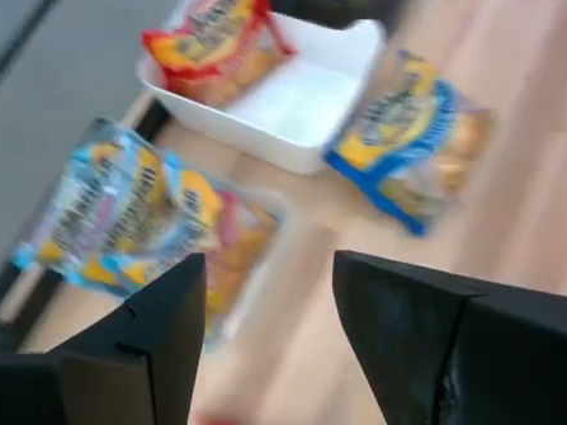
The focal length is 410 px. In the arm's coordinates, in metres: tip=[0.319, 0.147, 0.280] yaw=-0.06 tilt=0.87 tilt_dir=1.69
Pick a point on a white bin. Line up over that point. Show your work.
White bin: pixel (286, 114)
Where the gripper would land: (308, 377)
Gap right in the image ≈ 0.001 m
Gap up in the image ≈ 0.251 m
Image right, in the arm's axes = (cos(yaw), sin(yaw)) = (cos(-0.06), sin(-0.06)) = (0.998, -0.060)
Image up, in the arm's axes = (-sin(yaw), cos(yaw)) = (0.060, 0.998)
Move = gap right · image right + gap up · image up = 0.001 · (0.998, -0.060) + 0.251 · (0.060, 0.998) = (0.016, 0.250) m
Target = tip + move = (0.319, 0.147) + (0.016, 0.250) = (0.335, 0.397) m
Distance to move = √(0.016² + 0.250²) = 0.251 m
Lined up already (within 0.02 m)? 0.251 ≥ 0.02, so no
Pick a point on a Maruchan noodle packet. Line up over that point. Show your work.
Maruchan noodle packet: pixel (410, 150)
Where the gripper would land: (308, 377)
Gap right in the image ≈ 0.103 m
Gap up in the image ≈ 0.169 m
Image right, in the arm's axes = (cos(yaw), sin(yaw)) = (cos(-0.06), sin(-0.06)) = (0.998, -0.060)
Image up, in the arm's axes = (-sin(yaw), cos(yaw)) = (0.060, 0.998)
Move = gap right · image right + gap up · image up = 0.103 · (0.998, -0.060) + 0.169 · (0.060, 0.998) = (0.113, 0.162) m
Target = tip + move = (0.319, 0.147) + (0.113, 0.162) = (0.432, 0.309) m
Distance to move = √(0.113² + 0.162²) = 0.198 m
Lined up already (within 0.02 m)? 0.198 ≥ 0.02, so no
